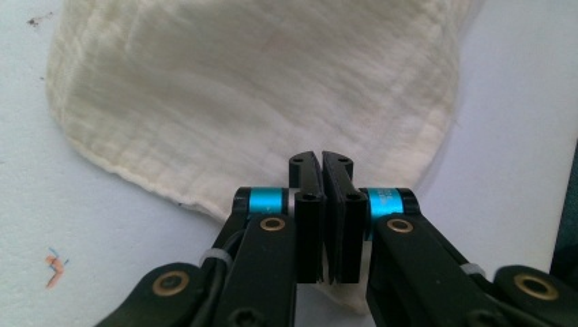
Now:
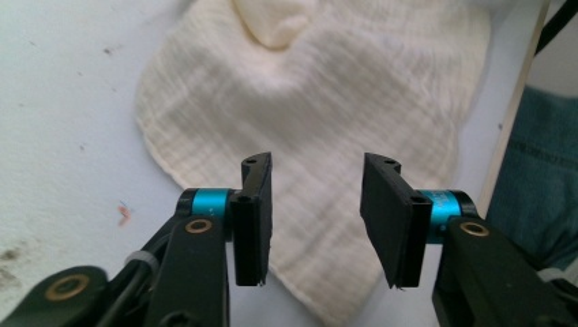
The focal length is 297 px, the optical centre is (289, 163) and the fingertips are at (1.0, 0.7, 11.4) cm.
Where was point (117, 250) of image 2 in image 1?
[44, 325]
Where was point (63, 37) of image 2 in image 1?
out of view
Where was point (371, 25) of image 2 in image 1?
out of view
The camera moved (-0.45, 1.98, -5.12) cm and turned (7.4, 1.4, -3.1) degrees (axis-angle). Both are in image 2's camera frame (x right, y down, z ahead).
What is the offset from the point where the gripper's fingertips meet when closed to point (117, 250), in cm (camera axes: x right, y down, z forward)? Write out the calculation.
Match in image 1: (44, 325)
Lens distortion: small
With the camera's turn undone = (44, 325) rotated by (-7.4, -1.4, 3.1) degrees = (0, 368)
Disparity in y = 368 − 250 = 118 px
Pixels from centre = 368 − 163 = 205 px
Depth = (focal length × move down − pixels from centre × move ahead) ÷ disparity = (297 × 1.98 − 205 × (-5.12)) ÷ 118 = (588.06 − (-1049.6)) ÷ 118 = 1637.66 ÷ 118 = 13.9 cm
Right of the camera = (x − centre x) × depth ÷ focal length = (117 − 289) × 13.9 ÷ 297 = -8.0 cm
Down from the camera = (y − centre y) × depth ÷ focal length = (250 − 163) × 13.9 ÷ 297 = 4.1 cm
Offset = (right, down, depth) − fingertips = (-8.0, 4.1, 13.9) − (1.0, 0.7, 11.4) = (-9.0, 3.4, 2.5) cm
If I closed now, would that point be between the fingertips? no
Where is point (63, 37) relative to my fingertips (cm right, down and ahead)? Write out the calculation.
Match in image 1: out of view, so can't triangulate
Depth ≈ 22.3 cm
Right of the camera ≈ -17.2 cm
Down from the camera ≈ -9.6 cm
Offset = (right, down, depth) − fingertips = (-17.2, -9.6, 22.3) − (1.0, 0.7, 11.4) = (-18.2, -10.3, 10.9) cm
If I closed now, would that point be between the fingertips? no
